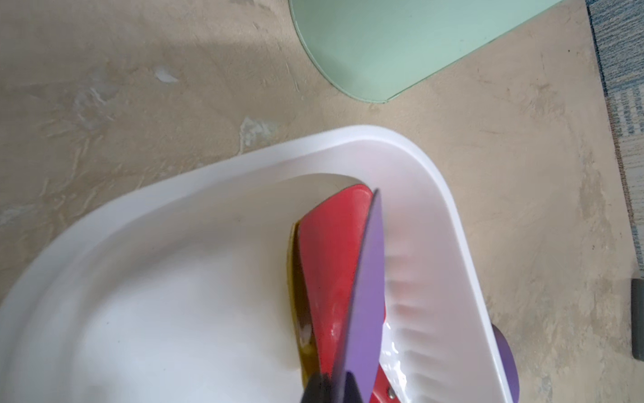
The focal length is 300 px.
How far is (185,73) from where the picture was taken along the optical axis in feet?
0.502

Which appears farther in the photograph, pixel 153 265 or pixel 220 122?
pixel 220 122

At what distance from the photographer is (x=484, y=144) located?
0.896 ft

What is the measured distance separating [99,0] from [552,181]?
1.330 feet

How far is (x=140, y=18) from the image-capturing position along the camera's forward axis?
14.6 centimetres

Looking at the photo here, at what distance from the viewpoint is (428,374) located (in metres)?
0.180

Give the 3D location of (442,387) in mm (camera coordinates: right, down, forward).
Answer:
(72, 104, 173)

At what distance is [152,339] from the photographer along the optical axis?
0.420 ft

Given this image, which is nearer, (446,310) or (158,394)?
(158,394)

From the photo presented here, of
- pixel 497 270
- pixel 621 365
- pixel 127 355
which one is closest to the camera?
pixel 127 355

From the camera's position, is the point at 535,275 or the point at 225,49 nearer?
the point at 225,49

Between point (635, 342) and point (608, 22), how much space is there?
0.438 metres

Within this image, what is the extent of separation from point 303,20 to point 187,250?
0.135 m

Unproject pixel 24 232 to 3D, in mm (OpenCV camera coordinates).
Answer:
(-111, 11, 117)

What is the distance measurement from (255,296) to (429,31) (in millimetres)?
144

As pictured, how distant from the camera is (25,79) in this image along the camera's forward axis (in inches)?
4.88

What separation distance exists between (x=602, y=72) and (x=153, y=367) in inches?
26.49

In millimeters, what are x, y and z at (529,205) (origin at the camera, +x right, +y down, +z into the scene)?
(210, 4, 299)

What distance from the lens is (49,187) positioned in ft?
0.402

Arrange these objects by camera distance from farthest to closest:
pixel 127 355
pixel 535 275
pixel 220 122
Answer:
pixel 535 275
pixel 220 122
pixel 127 355

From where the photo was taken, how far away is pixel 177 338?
0.132 meters

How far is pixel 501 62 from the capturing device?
303 mm

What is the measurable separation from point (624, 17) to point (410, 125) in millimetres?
478
